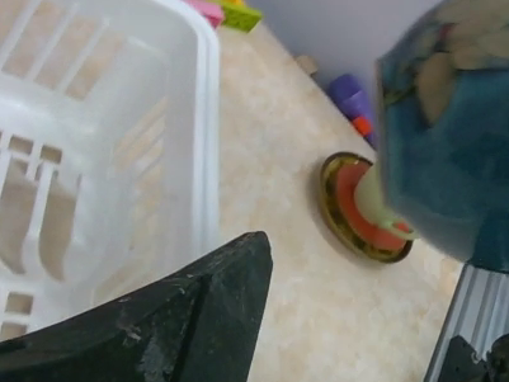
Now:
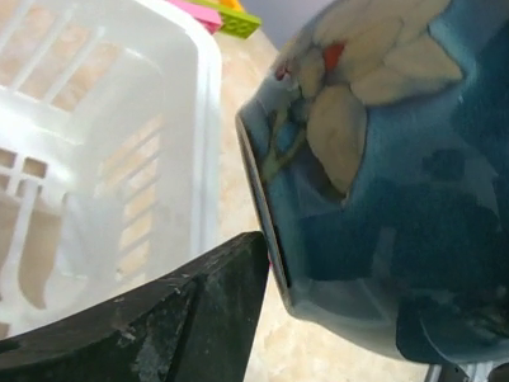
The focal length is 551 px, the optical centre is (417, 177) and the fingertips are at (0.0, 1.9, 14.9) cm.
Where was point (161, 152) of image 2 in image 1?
[166, 137]
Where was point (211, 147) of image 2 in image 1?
[212, 134]
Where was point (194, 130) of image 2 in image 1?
[195, 116]
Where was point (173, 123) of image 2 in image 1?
[176, 110]
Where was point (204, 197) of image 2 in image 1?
[207, 181]
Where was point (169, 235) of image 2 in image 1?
[175, 212]
